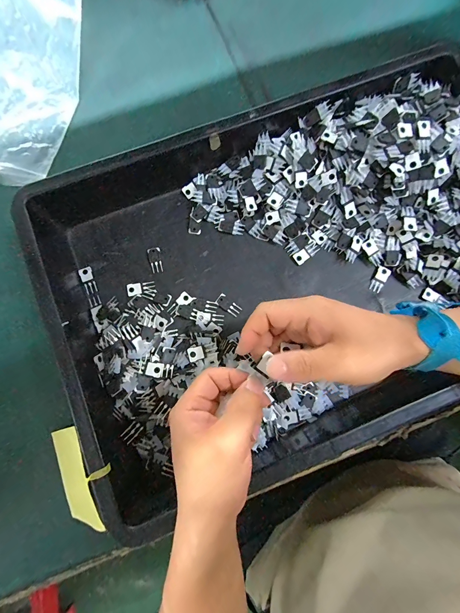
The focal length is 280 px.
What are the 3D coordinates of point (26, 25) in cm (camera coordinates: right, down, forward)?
(-29.3, -40.5, 40.2)

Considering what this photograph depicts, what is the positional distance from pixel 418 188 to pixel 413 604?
1.301ft

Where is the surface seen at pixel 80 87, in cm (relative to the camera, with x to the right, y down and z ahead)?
(-22.0, -32.0, 40.9)

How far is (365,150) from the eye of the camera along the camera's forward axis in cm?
31.2

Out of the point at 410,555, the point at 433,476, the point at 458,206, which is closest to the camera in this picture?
the point at 410,555

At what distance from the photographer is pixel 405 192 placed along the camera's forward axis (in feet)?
1.103

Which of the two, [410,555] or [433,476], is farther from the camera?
[433,476]

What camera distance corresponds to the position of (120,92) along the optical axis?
0.416 metres

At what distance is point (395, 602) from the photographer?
22.0 centimetres

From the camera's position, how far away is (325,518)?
1.078ft

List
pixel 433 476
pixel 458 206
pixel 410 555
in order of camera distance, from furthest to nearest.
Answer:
pixel 433 476 → pixel 458 206 → pixel 410 555

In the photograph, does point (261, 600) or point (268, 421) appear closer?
point (268, 421)

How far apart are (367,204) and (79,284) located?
36.7cm

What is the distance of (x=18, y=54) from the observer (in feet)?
1.350

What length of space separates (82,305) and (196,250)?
0.156 metres

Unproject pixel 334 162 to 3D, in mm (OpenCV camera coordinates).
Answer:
(124, -170, 329)

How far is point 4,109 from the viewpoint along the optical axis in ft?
1.354

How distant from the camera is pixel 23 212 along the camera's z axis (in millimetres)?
296

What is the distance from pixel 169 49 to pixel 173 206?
26.1cm

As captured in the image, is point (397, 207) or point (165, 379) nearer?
point (165, 379)

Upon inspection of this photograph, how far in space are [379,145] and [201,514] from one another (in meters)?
0.387

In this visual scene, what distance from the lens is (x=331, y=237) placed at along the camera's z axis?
0.367m
